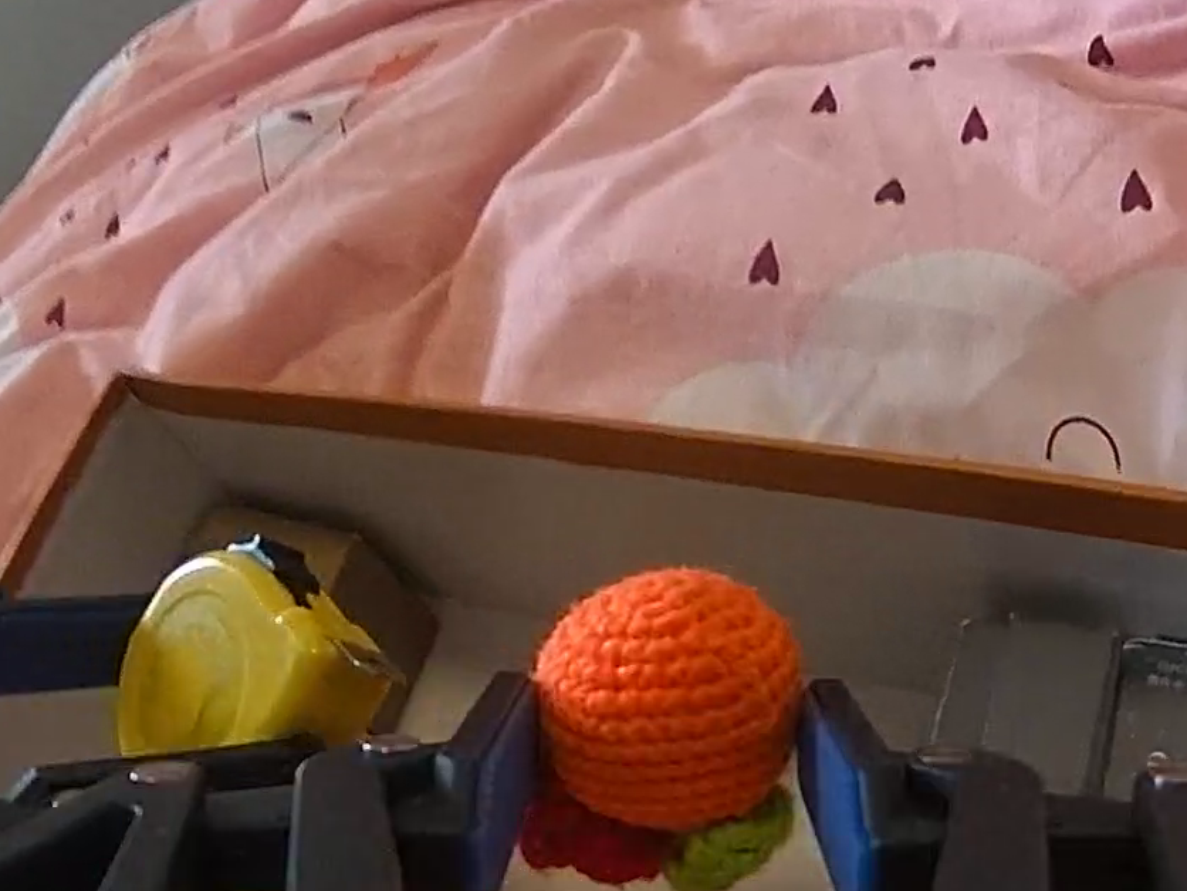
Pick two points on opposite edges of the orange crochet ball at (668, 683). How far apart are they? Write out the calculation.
Physical size ≈ 3.5 cm
Opposite edges: (668, 570), (668, 829)
Size in the image = 829 - 570 = 259 px
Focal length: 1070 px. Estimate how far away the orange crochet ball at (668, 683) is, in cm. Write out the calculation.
Depth = focal length * physical size / size in the image = 1070 * 3.5 / 259 = 14.5 cm
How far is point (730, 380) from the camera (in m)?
0.324
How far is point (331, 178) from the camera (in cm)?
40.8
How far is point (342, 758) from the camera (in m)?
0.094
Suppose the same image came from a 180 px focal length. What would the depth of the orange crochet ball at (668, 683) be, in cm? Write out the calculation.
Depth = focal length * physical size / size in the image = 180 * 3.5 / 259 = 2.4 cm
